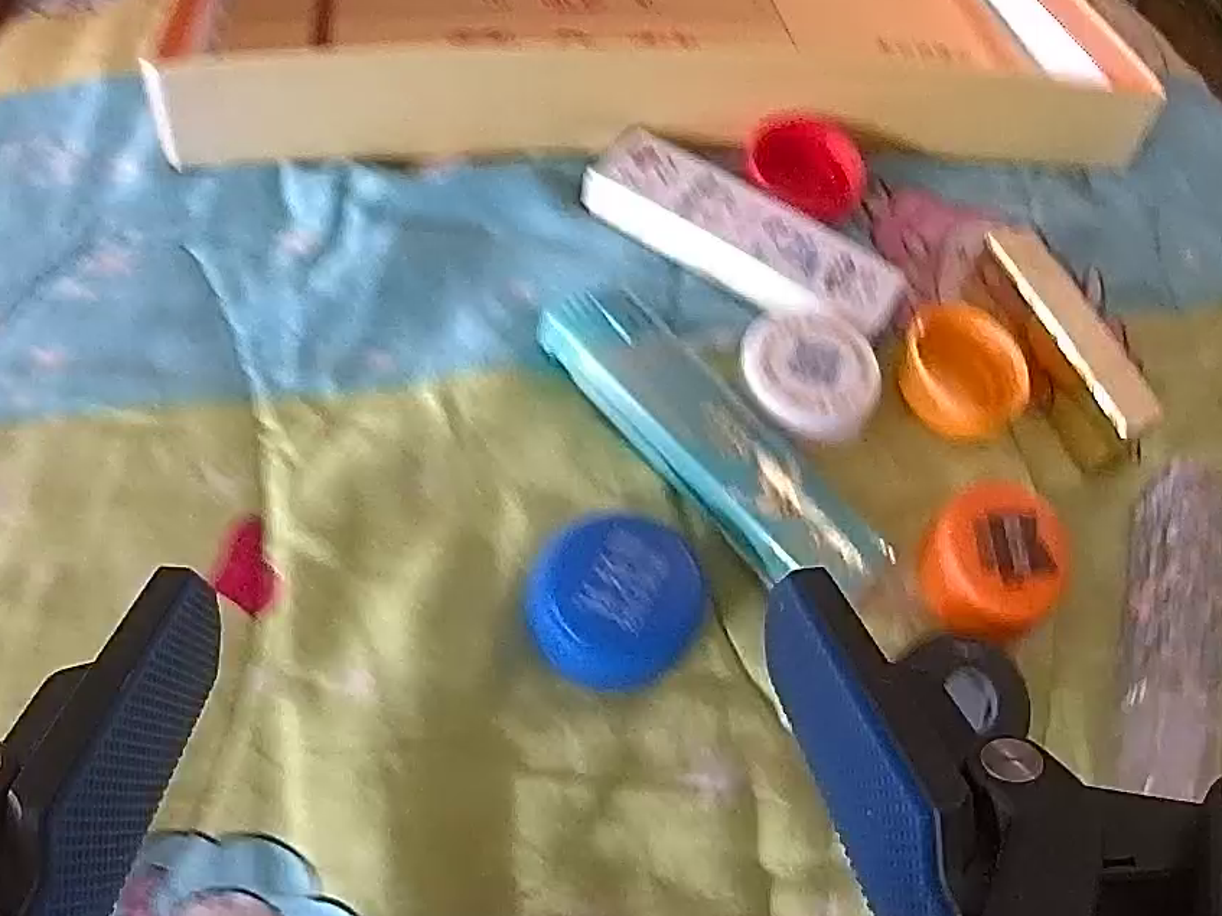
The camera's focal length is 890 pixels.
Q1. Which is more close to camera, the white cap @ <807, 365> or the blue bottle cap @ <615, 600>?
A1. blue bottle cap

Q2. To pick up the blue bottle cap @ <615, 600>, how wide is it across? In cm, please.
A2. 3.0

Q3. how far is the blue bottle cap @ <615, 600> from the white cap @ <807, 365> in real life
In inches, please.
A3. 2.6

